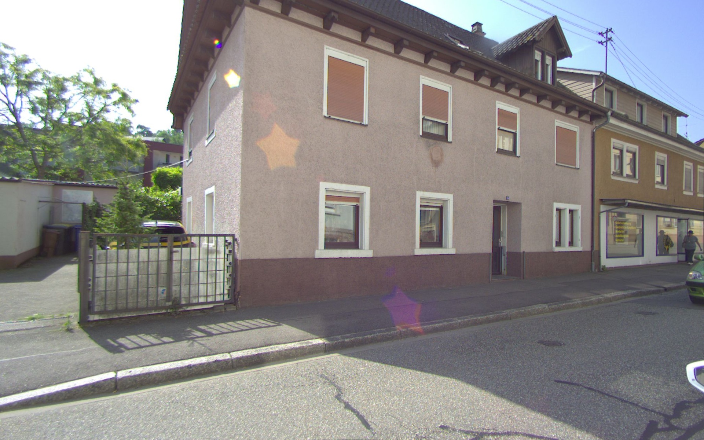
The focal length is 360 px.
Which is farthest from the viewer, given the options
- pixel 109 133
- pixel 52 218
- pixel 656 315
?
pixel 109 133

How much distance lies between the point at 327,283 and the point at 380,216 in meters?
1.88

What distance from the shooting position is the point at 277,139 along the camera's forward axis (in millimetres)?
6741

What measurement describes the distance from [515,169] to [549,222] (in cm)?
233

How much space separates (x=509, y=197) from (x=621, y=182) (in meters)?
7.28

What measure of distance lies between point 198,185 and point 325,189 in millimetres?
4298

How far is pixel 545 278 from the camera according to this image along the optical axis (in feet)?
34.1

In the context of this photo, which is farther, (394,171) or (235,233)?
(394,171)

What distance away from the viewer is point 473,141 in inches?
378

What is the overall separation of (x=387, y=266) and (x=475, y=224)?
10.2 ft

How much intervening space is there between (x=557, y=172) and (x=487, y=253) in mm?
4340

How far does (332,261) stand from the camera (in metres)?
7.39

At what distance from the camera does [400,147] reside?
8257 millimetres

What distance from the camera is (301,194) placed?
7.01m

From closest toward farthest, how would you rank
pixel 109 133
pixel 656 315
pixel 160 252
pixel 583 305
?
pixel 160 252 < pixel 656 315 < pixel 583 305 < pixel 109 133

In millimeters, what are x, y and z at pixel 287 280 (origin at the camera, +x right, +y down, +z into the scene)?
(-1276, 1055, 6876)

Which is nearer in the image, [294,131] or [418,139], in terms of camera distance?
[294,131]

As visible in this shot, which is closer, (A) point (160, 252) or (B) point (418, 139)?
(A) point (160, 252)

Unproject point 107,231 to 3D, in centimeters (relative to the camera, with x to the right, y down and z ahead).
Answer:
(-424, 14, 620)

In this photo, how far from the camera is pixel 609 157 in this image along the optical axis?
47.0ft

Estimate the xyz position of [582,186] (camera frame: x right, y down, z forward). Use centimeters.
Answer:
(808, -124, 1278)

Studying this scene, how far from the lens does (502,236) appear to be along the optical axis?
1106cm

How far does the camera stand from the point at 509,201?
10948 mm
